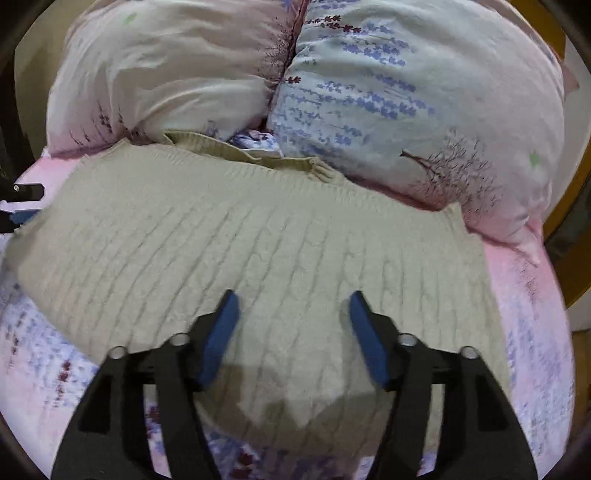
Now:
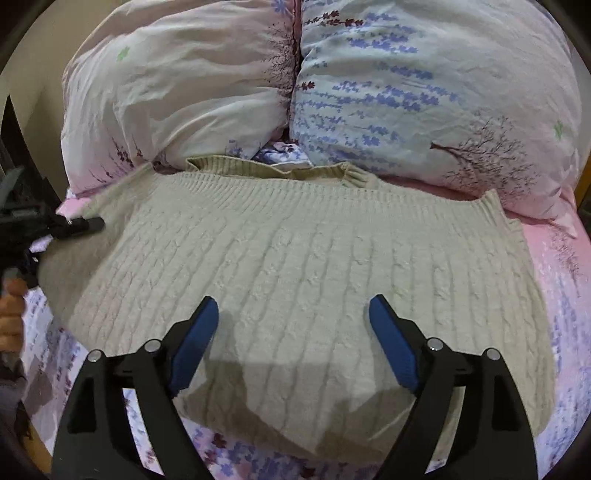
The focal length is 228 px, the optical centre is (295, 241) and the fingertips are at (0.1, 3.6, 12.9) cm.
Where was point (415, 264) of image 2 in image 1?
[378, 263]
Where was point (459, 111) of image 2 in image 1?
[435, 125]
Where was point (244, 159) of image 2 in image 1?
[218, 140]
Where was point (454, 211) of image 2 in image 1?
[416, 218]
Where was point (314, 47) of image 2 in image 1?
[309, 45]
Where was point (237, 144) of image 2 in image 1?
[215, 125]
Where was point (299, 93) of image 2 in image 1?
[283, 86]
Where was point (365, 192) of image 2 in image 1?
[335, 189]
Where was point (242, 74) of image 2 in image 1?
[235, 59]
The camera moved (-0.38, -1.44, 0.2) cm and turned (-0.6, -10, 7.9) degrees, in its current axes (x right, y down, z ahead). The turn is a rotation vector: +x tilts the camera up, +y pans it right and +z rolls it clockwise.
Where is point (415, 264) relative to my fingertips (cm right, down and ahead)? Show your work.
In image 1: (378, 263)
Lens distortion: too large to triangulate
Depth by eye ≈ 13.0 cm
Right of the camera ≈ 7.7 cm
Down from the camera ≈ 1.5 cm
Offset = (right, down, depth) − fingertips = (7.7, 1.5, 13.0) − (0.1, 3.6, 12.9) = (7.6, -2.1, 0.1) cm
Would the fingertips close on that exact spot? no
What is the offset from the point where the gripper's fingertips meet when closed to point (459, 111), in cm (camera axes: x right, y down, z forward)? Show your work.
In image 1: (435, 125)
Lens distortion: too large to triangulate
Depth by eye ≈ 13.6 cm
Right of the camera ≈ 14.5 cm
Down from the camera ≈ -11.4 cm
Offset = (right, down, depth) − fingertips = (14.5, -11.4, 13.6) − (0.1, 3.6, 12.9) = (14.4, -15.0, 0.7) cm
Would the fingertips close on that exact spot? no
